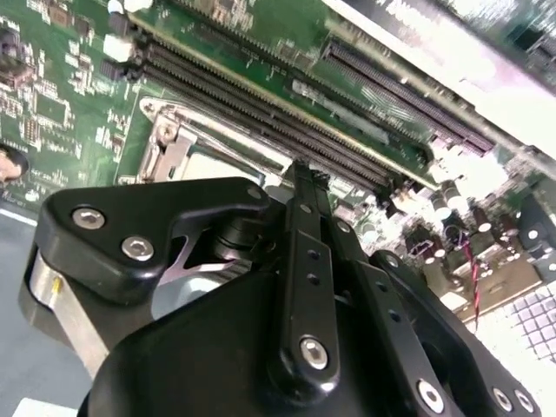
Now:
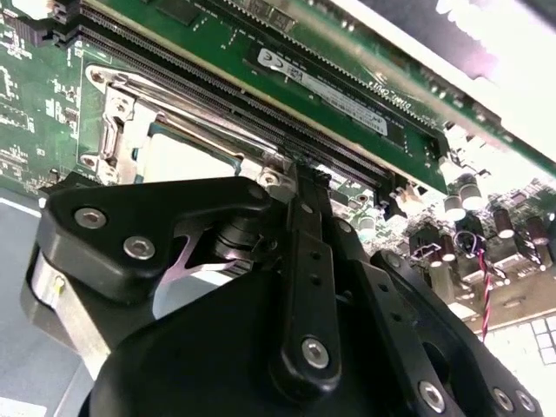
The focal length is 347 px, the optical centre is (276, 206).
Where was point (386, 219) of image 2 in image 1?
[386, 219]
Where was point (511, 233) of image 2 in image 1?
[488, 226]
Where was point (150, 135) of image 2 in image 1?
[189, 156]
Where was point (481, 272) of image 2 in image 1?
[468, 264]
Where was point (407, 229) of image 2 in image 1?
[402, 232]
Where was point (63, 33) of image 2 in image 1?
[136, 71]
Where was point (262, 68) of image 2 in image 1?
[296, 94]
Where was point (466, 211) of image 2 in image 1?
[451, 210]
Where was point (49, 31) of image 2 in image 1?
[125, 70]
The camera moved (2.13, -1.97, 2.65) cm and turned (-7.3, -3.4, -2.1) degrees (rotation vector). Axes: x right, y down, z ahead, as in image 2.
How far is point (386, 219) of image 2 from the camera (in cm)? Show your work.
Match in image 1: (386, 219)
Lens distortion: small
Without the rotation = (386, 219) rotated by (7.3, 3.4, 2.1) degrees = (410, 179)
Shift in y = 179 - 219 = -40 px
Pixels from centre = 179 - 206 = -27 px
Depth = (focal length · move down - pixels from centre · move ahead) / shift = (347 · (-1.97) - (-27) · 2.65) / (-40) = (-683.59 - (-71.55)) / (-40) = -612.04 / (-40) = 15.3 cm
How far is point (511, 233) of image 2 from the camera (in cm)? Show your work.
Match in image 1: (488, 226)
Lens distortion: small
Without the rotation = (488, 226) rotated by (7.3, 3.4, 2.1) degrees = (517, 190)
Shift in y = 190 - 233 = -43 px
Pixels from centre = 190 - 206 = -16 px
Depth = (focal length · move down - pixels from centre · move ahead) / shift = (347 · (-1.97) - (-16) · 2.65) / (-43) = (-683.59 - (-42.4)) / (-43) = -641.19 / (-43) = 14.9 cm
